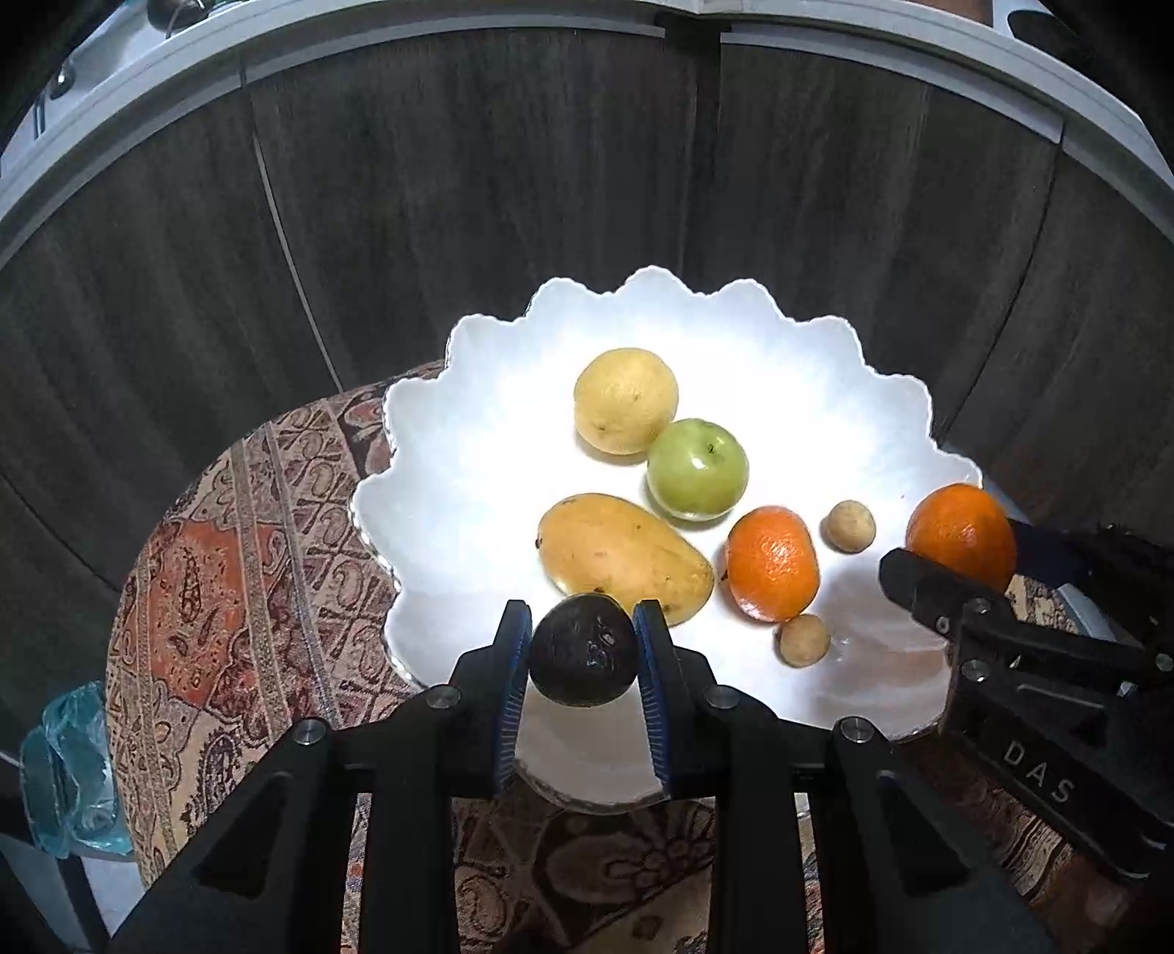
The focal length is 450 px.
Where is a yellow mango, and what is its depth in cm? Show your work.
Position in the image: (624, 558)
Endpoints: (537, 529), (715, 582)
Span in pixels = sqrt((715 - 537)^2 + (582 - 529)^2) = 186 px
Actual span ≈ 7.7 cm
Depth = focal length * actual span / span in pixels = 450 * 7.7 / 186 = 18.6 cm
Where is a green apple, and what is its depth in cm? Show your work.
Position in the image: (698, 466)
Endpoints: (697, 418), (697, 522)
Span in pixels = 522 - 418 = 104 px
Actual span ≈ 4.7 cm
Depth = focal length * actual span / span in pixels = 450 * 4.7 / 104 = 20.3 cm
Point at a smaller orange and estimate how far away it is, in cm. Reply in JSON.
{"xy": [773, 561], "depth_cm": 16.3}
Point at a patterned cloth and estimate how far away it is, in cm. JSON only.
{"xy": [243, 558], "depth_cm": 21.2}
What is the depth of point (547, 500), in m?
0.227
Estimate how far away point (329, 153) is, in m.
0.233
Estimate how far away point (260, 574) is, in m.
0.206
